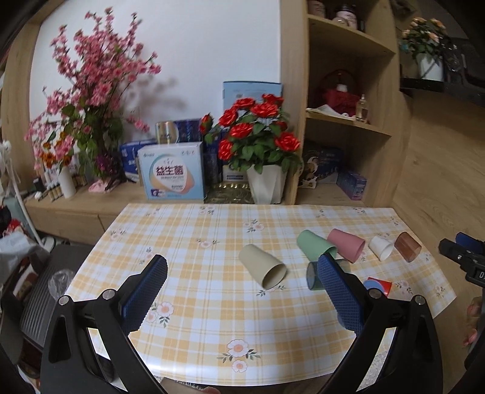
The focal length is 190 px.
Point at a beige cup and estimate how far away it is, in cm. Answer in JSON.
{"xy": [266, 270], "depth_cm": 35.9}
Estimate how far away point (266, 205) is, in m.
0.708
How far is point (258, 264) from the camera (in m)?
0.384
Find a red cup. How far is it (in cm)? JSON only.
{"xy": [349, 245], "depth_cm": 43.1}
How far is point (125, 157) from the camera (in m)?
0.885
